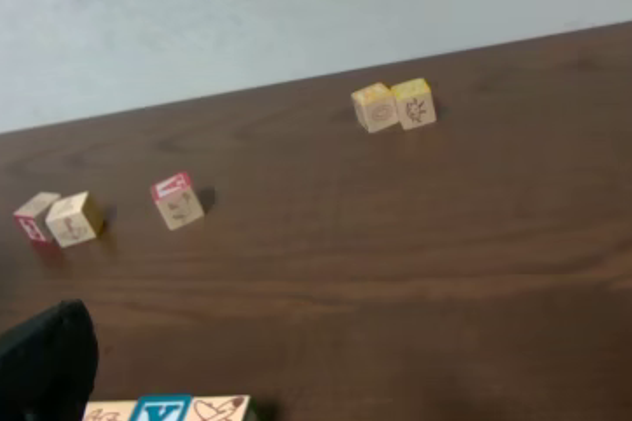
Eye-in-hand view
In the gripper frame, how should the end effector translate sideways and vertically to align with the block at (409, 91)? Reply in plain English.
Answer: The in-plane displacement from the gripper axis to the block at (409, 91) amounts to 3.6 centimeters right and 9.1 centimeters down.
